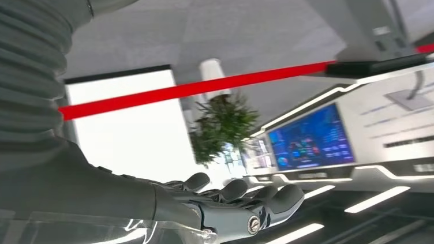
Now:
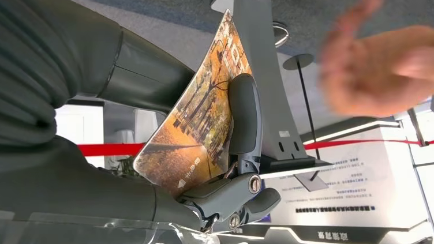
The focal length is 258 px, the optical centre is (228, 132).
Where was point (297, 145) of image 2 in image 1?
[403, 41]
